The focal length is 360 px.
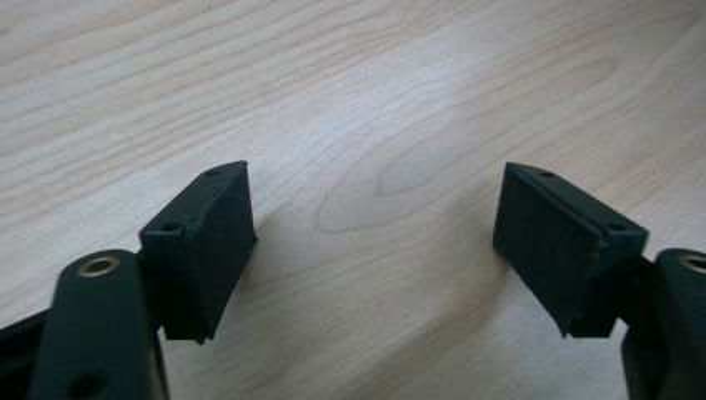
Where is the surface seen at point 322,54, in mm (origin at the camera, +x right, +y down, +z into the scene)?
(-11, -54, 133)

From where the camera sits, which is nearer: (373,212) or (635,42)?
(373,212)

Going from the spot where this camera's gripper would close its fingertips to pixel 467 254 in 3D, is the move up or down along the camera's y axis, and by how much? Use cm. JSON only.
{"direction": "down", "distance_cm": 2.0}

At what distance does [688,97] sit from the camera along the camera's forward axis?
0.13 metres

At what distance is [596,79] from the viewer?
0.13 meters

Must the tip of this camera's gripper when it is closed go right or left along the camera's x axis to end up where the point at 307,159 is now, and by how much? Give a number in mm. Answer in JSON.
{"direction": "left", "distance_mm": 19}

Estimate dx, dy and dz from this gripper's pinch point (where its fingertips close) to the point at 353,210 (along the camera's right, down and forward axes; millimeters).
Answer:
(-5, 8, 0)

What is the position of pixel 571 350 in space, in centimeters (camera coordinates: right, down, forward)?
(5.7, 3.9, 9.3)

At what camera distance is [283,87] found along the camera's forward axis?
0.13 m

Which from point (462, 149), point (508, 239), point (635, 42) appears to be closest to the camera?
point (508, 239)

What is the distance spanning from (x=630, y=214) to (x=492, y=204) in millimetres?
42

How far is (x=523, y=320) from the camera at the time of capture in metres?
0.10

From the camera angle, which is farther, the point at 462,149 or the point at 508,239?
the point at 462,149

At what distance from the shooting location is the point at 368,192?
11.0cm

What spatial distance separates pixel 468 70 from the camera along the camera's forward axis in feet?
0.43

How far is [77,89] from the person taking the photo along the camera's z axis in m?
0.12

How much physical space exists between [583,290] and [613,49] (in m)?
0.12

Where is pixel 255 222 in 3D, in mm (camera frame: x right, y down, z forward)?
(-29, 6, 106)

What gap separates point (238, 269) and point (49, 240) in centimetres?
6.4

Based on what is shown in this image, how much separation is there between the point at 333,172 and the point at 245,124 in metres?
0.04

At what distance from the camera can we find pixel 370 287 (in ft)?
0.33

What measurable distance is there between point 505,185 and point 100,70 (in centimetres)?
14.0

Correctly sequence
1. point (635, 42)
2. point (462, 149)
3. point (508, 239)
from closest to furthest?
point (508, 239) < point (462, 149) < point (635, 42)

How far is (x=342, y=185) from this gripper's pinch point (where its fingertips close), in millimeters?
9

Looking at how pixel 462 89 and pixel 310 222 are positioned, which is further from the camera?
pixel 462 89

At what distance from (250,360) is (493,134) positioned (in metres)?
0.10

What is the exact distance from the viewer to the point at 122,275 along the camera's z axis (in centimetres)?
6.1
